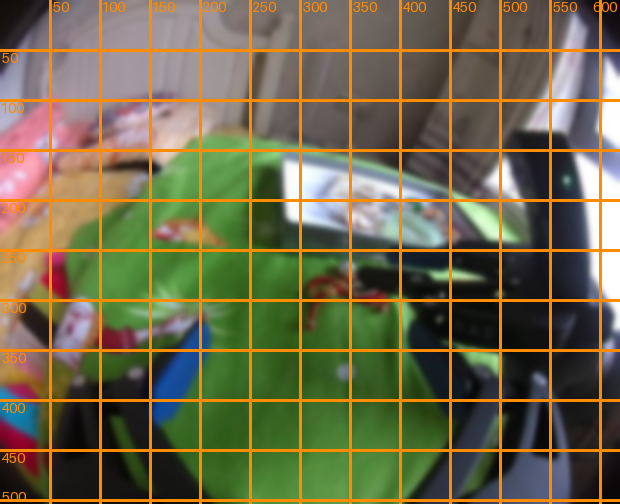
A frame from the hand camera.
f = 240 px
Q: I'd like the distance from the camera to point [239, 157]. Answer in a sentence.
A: It's about 12.7 inches away.
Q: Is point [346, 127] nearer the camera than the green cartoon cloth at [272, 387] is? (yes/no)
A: No
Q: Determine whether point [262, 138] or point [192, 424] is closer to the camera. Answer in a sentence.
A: Pretty sure it's point [192, 424].
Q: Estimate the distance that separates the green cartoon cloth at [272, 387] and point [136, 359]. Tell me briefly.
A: Around 3.3 inches, point to point.
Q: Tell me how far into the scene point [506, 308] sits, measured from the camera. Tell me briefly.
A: Roughly 2.9 inches from the viewpoint.
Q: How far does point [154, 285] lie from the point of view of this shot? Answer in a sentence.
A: It's roughly 5.6 inches from the lens.
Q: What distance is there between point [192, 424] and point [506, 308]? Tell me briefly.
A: About 6.3 inches.
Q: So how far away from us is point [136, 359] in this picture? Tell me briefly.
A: About 4.1 inches from the camera.
